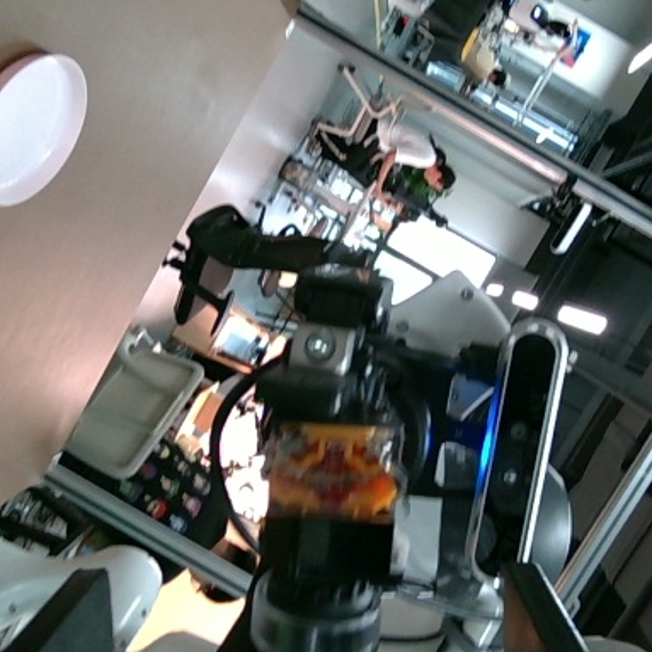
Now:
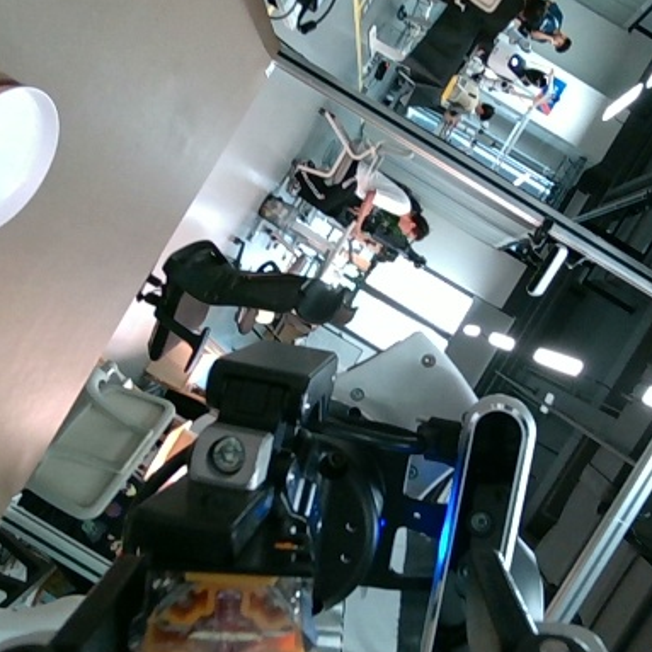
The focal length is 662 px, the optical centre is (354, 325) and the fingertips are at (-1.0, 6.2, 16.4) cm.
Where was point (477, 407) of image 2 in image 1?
[514, 331]
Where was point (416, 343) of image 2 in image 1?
[455, 279]
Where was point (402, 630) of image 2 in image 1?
[443, 544]
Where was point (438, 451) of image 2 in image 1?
[479, 372]
